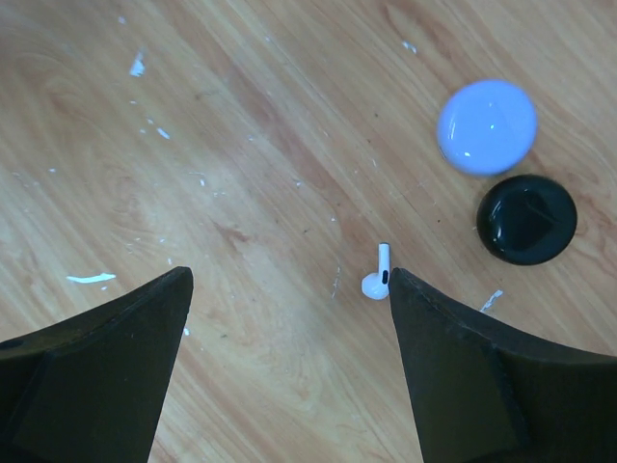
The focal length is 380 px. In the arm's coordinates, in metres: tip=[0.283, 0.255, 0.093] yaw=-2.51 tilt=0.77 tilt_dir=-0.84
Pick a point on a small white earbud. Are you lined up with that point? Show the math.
Small white earbud: pixel (376, 289)
Going straight down, the gripper lands at: (306, 248)
Offset right in the picture ~ 0.042 m
Offset up in the picture ~ -0.022 m
Picture right, in the arm's axes = (cos(yaw), sin(yaw)) = (cos(-2.51), sin(-2.51)) = (-0.807, -0.590)
Picture up, in the arm's axes = (-sin(yaw), cos(yaw)) = (0.590, -0.807)
Move = offset right * picture right + offset up * picture up = 0.042 * (-0.807, -0.590) + (-0.022) * (0.590, -0.807) = (-0.047, -0.007) m
Target = tip + move = (0.283, 0.255) + (-0.047, -0.007) = (0.236, 0.248) m
Length of the move = sqrt((-0.047)**2 + (-0.007)**2) = 0.048 m
Lined up (within 0.02 m)? 0.048 >= 0.02, so no
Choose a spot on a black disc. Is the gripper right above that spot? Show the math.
Black disc: pixel (525, 219)
Going straight down, the gripper lands at: (306, 248)
Offset right in the picture ~ 0.116 m
Offset up in the picture ~ 0.020 m
Picture right, in the arm's axes = (cos(yaw), sin(yaw)) = (cos(-2.51), sin(-2.51)) = (-0.807, -0.590)
Picture up, in the arm's axes = (-sin(yaw), cos(yaw)) = (0.590, -0.807)
Move = offset right * picture right + offset up * picture up = 0.116 * (-0.807, -0.590) + 0.020 * (0.590, -0.807) = (-0.082, -0.085) m
Target = tip + move = (0.283, 0.255) + (-0.082, -0.085) = (0.201, 0.170) m
Length of the move = sqrt((-0.082)**2 + (-0.085)**2) = 0.118 m
Lined up (within 0.02 m)? 0.118 >= 0.02, so no
